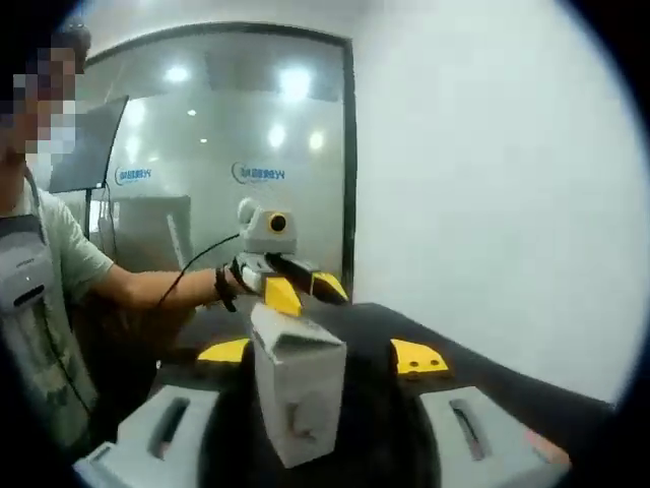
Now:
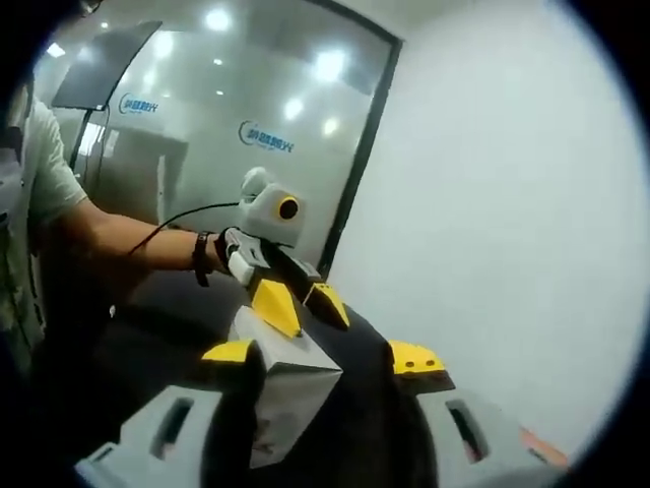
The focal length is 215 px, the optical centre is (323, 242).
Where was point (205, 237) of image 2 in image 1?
[222, 269]
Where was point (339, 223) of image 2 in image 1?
[349, 231]
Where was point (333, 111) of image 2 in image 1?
[313, 128]
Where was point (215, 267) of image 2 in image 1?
[238, 292]
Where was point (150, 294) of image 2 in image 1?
[189, 337]
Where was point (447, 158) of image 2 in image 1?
[425, 138]
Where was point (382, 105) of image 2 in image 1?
[353, 108]
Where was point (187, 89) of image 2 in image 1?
[173, 148]
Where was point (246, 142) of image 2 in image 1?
[241, 182]
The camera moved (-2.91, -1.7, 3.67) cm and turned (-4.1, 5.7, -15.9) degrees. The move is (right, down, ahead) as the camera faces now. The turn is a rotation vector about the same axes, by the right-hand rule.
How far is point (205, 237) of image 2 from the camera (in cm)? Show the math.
Same point in image 1: (222, 269)
Lens distortion: too large to triangulate
Depth by eye ≈ 27.7 cm
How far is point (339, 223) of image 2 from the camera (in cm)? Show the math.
Same point in image 1: (349, 231)
Lens distortion: small
Corrected for the turn = (349, 231) rotated by (4.1, -5.7, 15.9) degrees = (332, 220)
Shift in x = 332 - 339 = -7 px, too small to triangulate
Depth by eye ≈ 100.7 cm
